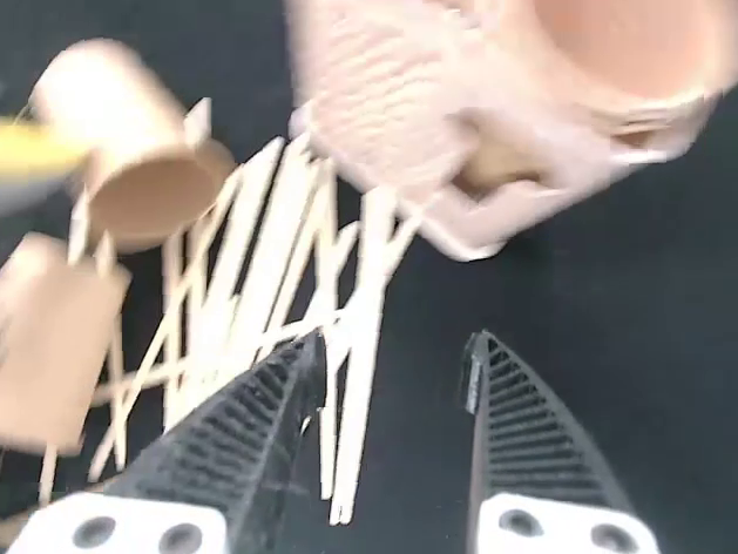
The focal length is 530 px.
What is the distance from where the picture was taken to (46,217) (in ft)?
0.96

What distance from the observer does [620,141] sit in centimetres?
17.3

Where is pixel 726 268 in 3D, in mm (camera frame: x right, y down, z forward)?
(222, -6, 335)

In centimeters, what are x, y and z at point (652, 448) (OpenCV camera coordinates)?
(16.9, 10.2, 32.3)

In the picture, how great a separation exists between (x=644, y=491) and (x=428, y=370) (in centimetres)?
14.7

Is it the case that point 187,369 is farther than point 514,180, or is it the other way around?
point 187,369

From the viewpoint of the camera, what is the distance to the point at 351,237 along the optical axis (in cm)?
31.2

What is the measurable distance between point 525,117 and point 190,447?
152 mm

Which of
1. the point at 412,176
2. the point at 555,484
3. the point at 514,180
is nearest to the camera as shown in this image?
the point at 555,484

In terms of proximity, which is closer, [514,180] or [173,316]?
[514,180]

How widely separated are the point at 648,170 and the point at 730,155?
0.06 metres

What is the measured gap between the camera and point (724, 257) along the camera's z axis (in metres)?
0.34

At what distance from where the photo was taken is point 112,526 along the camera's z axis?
2.97 inches

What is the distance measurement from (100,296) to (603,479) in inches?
10.33

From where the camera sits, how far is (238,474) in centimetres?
8.8

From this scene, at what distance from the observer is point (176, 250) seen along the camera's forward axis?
0.986 ft

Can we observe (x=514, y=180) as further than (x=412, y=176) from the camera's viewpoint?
No

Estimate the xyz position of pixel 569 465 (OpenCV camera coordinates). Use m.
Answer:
(0.032, 0.030, 0.087)

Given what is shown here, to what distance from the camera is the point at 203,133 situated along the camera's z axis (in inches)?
12.09

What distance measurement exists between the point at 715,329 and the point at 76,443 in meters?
0.38

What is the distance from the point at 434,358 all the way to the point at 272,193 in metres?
0.14

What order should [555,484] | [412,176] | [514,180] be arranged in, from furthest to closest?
[412,176] > [514,180] > [555,484]

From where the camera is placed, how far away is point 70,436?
26.2cm
